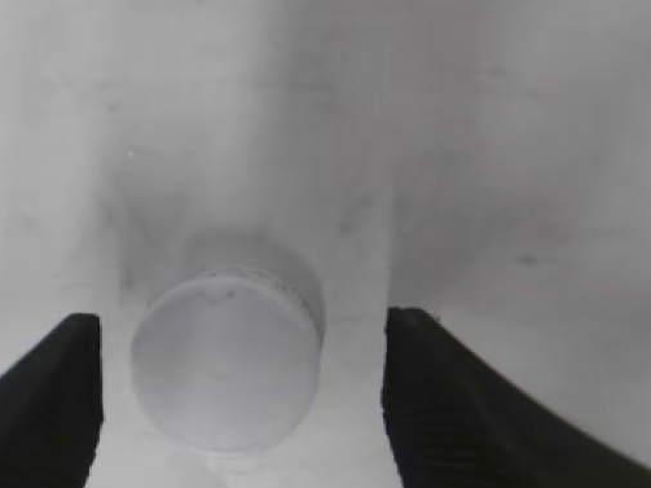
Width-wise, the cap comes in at 0.041 m.
